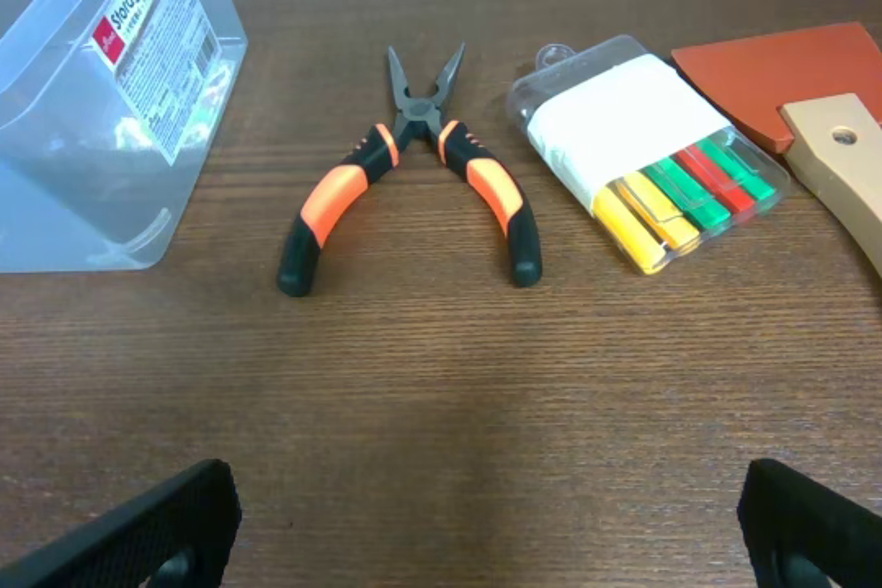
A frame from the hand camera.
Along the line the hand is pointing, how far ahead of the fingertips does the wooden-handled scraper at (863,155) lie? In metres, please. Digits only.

0.157

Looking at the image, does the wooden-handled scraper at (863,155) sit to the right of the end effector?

yes

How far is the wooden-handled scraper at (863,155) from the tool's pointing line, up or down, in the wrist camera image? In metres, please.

up 0.031

